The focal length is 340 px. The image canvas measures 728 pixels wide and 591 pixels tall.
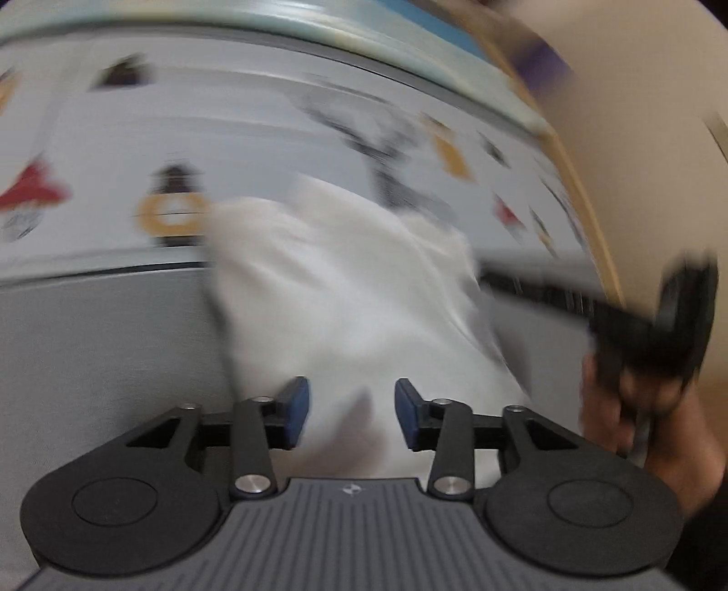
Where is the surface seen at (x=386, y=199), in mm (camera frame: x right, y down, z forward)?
(33, -112, 350)

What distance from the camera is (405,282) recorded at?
0.741 feet

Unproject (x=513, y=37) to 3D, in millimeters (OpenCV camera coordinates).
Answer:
(677, -1140, 986)

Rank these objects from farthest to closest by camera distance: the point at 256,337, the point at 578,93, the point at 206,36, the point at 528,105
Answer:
1. the point at 578,93
2. the point at 528,105
3. the point at 206,36
4. the point at 256,337

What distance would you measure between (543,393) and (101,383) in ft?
1.63

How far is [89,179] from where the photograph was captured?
18.9 cm

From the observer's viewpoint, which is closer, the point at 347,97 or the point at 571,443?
the point at 571,443

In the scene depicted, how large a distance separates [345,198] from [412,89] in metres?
0.40

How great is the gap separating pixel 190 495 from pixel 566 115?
1543 millimetres

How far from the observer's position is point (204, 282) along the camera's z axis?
0.22 m

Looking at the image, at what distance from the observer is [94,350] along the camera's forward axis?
0.17 m

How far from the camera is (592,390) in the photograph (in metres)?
0.20

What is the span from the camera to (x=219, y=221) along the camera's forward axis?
0.643 ft

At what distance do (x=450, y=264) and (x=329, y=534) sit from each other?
0.780 feet

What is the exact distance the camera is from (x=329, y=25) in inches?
16.26

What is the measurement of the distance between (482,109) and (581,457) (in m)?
0.79

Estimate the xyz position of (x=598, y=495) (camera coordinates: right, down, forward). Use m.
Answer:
(0.049, 0.039, 0.047)

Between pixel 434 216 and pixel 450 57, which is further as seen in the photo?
pixel 450 57

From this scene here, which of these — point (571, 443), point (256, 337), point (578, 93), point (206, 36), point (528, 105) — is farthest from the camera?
point (578, 93)

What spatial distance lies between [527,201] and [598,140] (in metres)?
0.80

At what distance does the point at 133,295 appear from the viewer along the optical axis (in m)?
0.19

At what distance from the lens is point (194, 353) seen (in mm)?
203

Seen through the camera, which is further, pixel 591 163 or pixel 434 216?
pixel 591 163
